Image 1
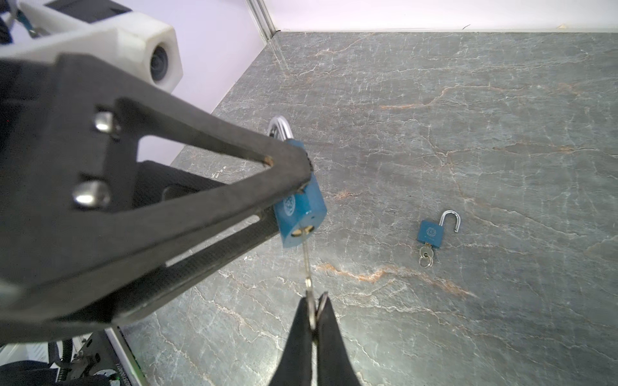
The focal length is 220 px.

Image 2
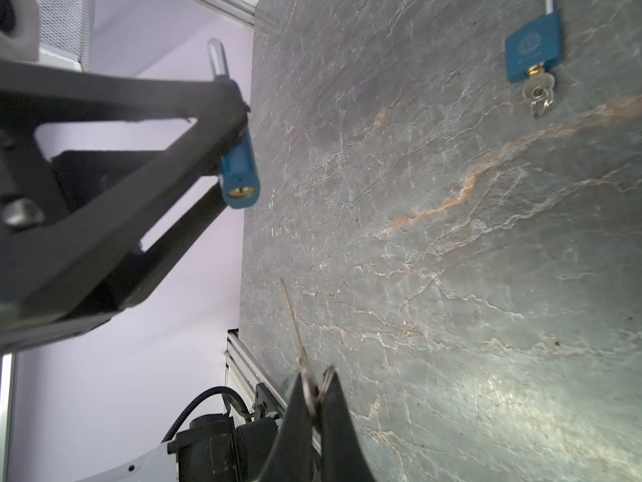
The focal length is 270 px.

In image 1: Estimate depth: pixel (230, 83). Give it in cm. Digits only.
60.2
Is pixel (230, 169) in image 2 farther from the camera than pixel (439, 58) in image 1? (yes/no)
No
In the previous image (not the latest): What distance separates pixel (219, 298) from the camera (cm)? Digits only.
31.7
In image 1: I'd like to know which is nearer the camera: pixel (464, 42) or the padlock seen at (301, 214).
padlock seen at (301, 214)
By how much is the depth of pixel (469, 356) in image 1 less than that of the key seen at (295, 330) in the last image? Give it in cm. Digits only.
16.5
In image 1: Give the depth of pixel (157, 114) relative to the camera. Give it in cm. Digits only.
7.1
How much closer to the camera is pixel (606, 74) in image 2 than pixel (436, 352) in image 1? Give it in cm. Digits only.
8.2
